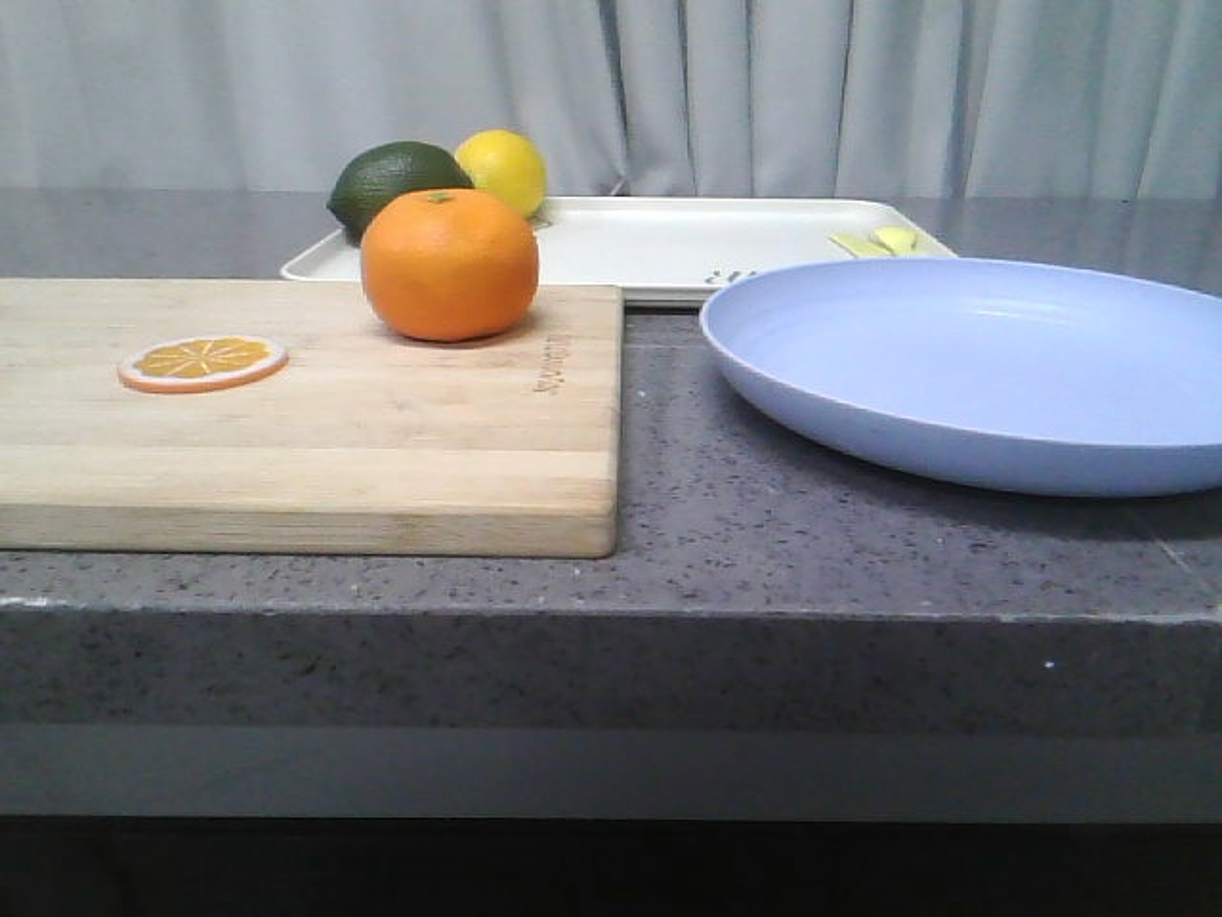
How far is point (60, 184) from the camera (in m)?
0.839
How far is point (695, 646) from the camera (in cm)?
24.7
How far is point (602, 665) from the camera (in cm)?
25.0
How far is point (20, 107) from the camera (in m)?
0.825
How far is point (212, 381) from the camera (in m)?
0.336
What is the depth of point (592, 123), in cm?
80.4
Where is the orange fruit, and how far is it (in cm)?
(440, 264), 36.2 cm
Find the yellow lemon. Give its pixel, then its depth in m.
(499, 163), 0.638 m
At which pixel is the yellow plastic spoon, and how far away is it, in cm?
(896, 239), 60.1 cm
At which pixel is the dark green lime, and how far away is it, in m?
(379, 174), 0.584 m
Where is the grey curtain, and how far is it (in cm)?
(615, 98), 79.9 cm
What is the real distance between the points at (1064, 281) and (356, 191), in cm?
40.7
